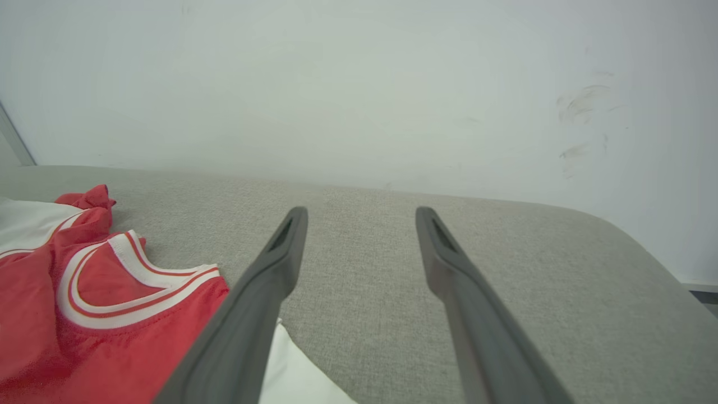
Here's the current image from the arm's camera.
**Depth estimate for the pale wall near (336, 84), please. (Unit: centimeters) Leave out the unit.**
53.5

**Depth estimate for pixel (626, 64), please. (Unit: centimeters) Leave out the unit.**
44.1

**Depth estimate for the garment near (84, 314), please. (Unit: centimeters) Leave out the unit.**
19.2

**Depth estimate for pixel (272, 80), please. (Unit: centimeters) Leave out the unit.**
55.0

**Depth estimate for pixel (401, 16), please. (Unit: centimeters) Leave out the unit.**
46.2

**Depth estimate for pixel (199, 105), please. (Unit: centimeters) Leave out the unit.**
60.1

